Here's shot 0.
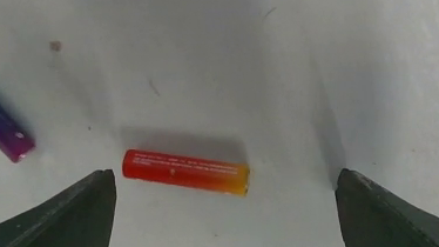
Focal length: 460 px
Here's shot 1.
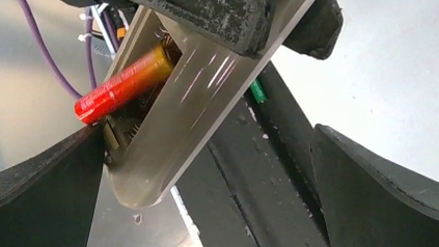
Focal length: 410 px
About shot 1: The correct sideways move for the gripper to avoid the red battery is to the right.
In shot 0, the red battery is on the left.
